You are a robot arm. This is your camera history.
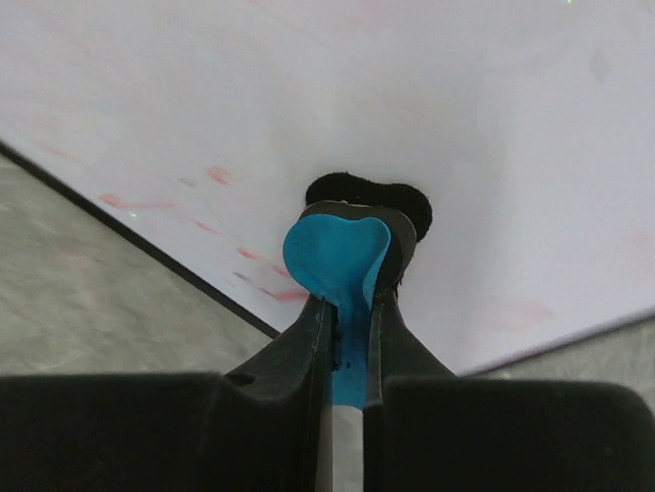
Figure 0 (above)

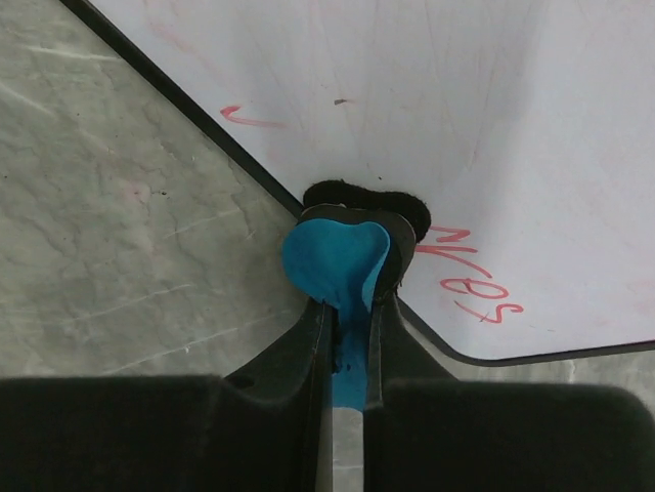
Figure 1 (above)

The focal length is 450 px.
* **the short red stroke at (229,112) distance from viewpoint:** 130 millimeters
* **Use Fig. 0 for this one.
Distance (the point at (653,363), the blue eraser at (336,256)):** 310 millimeters
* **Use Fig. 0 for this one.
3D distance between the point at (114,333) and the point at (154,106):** 88 millimeters
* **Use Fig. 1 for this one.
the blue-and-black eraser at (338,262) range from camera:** 122 millimeters
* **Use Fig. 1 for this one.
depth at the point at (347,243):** 121 millimeters
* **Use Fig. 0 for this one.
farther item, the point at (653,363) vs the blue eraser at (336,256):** The point at (653,363)
